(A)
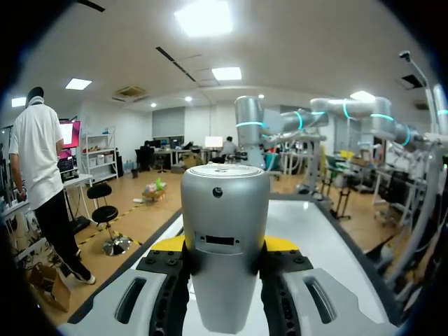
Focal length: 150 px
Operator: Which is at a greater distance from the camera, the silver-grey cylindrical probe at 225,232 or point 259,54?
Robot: point 259,54
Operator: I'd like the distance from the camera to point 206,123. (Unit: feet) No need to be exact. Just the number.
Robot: 17
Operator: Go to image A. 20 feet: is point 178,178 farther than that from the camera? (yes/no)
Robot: No.
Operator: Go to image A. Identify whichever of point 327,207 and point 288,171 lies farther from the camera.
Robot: point 288,171
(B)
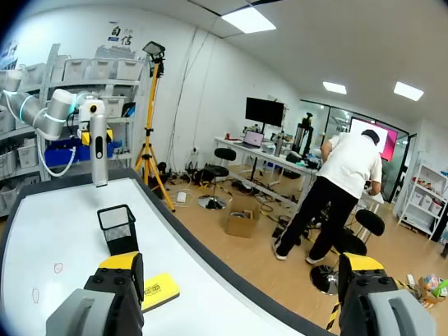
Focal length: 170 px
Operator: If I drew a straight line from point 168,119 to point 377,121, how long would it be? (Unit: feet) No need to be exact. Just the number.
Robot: 19
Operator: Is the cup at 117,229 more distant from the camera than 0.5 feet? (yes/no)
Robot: Yes.
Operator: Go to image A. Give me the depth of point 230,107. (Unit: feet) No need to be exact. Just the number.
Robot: 16
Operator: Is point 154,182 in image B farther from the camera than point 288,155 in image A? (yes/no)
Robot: No.
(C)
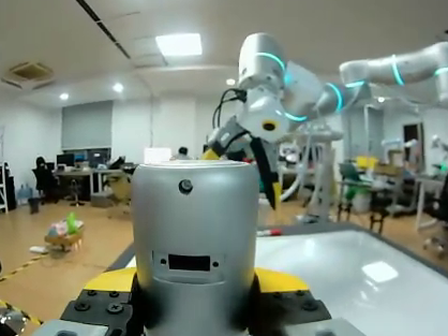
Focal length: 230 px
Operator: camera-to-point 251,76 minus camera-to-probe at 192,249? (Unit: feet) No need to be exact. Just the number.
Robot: 1
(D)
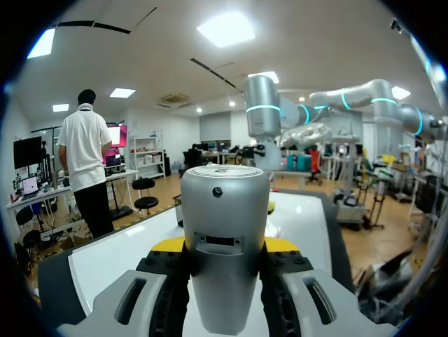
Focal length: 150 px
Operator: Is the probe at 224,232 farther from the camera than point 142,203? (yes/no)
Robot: No.
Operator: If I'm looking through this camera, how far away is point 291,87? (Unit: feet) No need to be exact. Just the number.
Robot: 10
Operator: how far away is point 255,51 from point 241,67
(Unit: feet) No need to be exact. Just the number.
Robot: 2
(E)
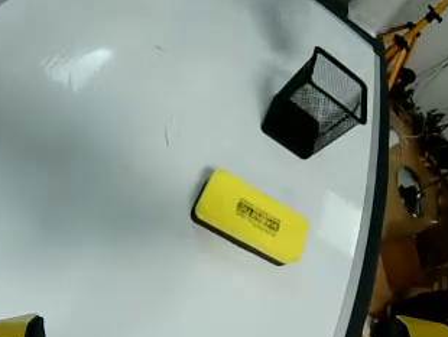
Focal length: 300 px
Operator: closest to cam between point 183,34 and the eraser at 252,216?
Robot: eraser at 252,216
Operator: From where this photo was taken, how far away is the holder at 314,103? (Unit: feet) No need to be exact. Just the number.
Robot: 1
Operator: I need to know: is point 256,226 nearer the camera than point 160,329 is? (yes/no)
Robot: No.
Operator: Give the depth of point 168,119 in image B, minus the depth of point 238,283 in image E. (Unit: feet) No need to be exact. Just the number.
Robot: 8
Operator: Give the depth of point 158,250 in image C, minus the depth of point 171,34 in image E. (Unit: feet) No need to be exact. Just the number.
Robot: -1
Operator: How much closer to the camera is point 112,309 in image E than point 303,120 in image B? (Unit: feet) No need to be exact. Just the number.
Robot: 12
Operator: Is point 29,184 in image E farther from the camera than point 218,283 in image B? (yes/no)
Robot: No.
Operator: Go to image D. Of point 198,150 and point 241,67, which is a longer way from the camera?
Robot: point 198,150
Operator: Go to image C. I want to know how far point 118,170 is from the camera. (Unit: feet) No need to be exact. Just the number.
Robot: 15
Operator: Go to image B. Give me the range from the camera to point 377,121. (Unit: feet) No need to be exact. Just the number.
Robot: 12
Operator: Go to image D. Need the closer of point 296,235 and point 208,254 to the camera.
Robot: point 208,254
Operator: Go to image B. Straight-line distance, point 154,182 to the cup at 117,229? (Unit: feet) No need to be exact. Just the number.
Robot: 6
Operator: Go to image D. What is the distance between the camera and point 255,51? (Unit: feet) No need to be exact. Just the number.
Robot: 6
